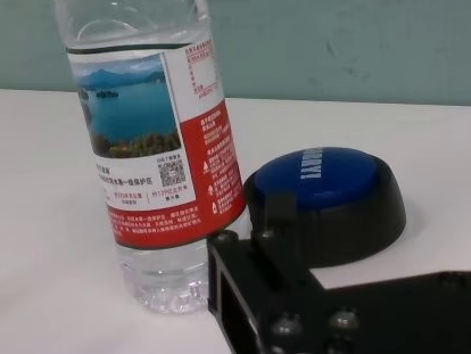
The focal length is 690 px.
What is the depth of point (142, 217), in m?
0.292
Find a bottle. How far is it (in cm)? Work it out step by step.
Position in the image: (132, 18)
Endpoints: (74, 77), (213, 46)
Size in the image = √((213 - 74)² + (77 - 46)²) = 142 px
Physical size ≈ 5.9 cm
Distance from the camera = focal length · physical size / size in the image = 690 · 5.9 / 142 = 28.7 cm
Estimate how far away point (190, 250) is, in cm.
29.7
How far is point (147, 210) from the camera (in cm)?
29.0
